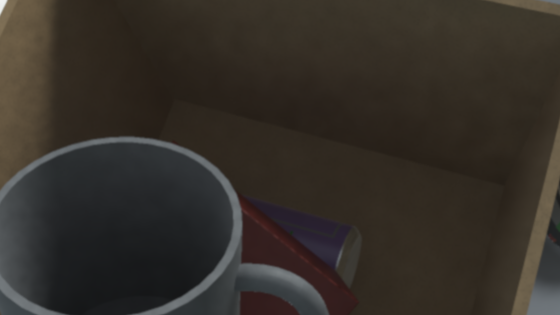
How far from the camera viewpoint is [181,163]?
295 mm

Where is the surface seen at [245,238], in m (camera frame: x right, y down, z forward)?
(-0.017, 0.040, 0.368)

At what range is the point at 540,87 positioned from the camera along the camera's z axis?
0.377 m

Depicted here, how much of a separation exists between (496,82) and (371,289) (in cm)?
17.9

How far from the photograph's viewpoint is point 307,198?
53.2 centimetres

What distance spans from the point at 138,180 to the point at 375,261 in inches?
9.60

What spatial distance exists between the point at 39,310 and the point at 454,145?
12.38 inches

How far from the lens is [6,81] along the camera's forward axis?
36.4 centimetres

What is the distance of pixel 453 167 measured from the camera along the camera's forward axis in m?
0.517

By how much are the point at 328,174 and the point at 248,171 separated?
0.190 ft

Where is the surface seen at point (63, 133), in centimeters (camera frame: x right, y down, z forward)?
(-12.4, -1.4, 42.8)

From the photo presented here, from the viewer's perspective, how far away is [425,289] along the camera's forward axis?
1.636 feet

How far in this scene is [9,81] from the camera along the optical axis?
0.366 metres

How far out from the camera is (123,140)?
0.295 metres
